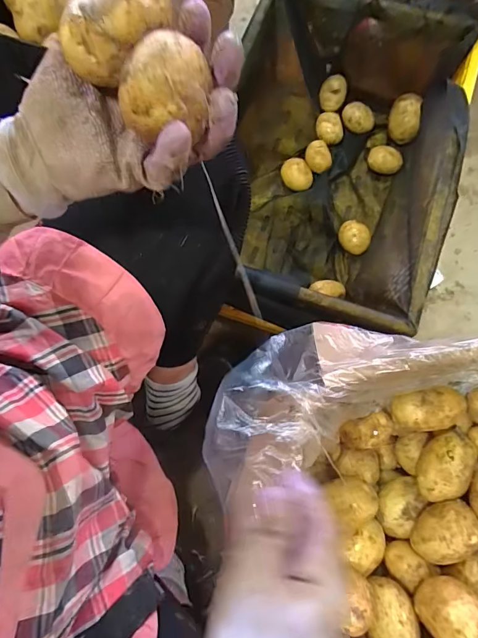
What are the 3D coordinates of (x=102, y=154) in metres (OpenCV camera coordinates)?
(-0.089, -0.108, 0.264)

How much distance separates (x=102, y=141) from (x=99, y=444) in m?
0.294

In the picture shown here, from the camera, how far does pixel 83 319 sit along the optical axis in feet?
1.305

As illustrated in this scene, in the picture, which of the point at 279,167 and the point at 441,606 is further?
the point at 279,167

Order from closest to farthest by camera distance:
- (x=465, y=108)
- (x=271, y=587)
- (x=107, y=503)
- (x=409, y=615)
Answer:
(x=271, y=587)
(x=107, y=503)
(x=409, y=615)
(x=465, y=108)

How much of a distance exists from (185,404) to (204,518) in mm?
211

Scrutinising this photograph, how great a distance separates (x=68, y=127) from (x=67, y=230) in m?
0.142

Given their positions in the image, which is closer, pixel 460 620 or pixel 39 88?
pixel 39 88

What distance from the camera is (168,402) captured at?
0.607 m

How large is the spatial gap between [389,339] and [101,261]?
348mm

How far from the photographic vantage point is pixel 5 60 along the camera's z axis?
0.557 meters

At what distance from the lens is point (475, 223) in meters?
0.825

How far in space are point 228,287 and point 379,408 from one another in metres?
0.259

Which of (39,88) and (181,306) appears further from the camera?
(181,306)

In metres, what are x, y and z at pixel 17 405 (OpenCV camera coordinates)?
(-0.197, 0.077, 0.358)

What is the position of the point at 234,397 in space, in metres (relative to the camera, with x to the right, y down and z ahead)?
(-0.004, 0.078, 0.401)

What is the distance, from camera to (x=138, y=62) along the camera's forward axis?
21.7cm

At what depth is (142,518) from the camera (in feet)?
1.622

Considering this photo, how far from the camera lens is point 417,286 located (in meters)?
0.564

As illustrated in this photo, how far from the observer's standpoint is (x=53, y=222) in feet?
1.273

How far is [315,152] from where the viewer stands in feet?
2.673

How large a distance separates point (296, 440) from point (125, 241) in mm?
249

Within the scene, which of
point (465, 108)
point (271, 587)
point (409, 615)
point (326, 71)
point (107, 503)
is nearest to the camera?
point (271, 587)
